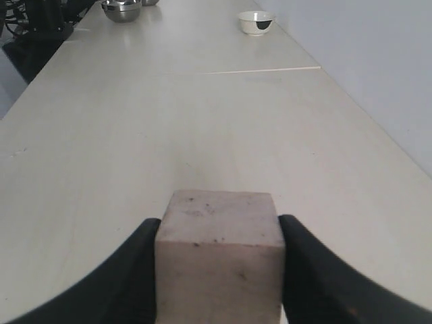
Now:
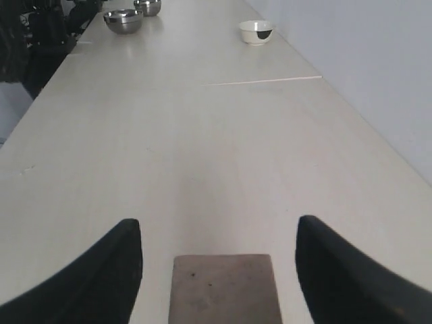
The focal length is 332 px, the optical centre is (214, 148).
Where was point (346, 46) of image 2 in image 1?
[346, 36]
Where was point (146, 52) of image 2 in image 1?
[143, 41]
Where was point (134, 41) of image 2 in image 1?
[132, 29]
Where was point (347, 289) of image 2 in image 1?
on the gripper
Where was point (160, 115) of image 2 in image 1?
[156, 101]
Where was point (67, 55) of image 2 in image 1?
[64, 42]
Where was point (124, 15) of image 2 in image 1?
[122, 3]
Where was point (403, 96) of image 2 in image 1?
[402, 84]
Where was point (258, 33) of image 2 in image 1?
[258, 23]
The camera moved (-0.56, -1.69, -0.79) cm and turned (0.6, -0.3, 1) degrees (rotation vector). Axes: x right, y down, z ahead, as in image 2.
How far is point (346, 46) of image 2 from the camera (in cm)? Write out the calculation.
Same point in image 1: (346, 36)
Lens distortion: small
With the camera's turn undone = (346, 36) rotated by (-0.6, 0.3, -1) degrees = (346, 37)
Disparity in y = 37 − 46 = -9 px, too small to triangulate
Depth by eye ≈ 71.7 cm
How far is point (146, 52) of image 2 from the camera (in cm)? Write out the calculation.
Same point in image 1: (143, 41)
Lens distortion: small
With the camera's turn undone = (143, 41) rotated by (-0.6, 0.3, -1) degrees = (143, 46)
Disparity in y = 46 − 52 = -6 px, too small to triangulate
Depth by eye ≈ 101.3 cm
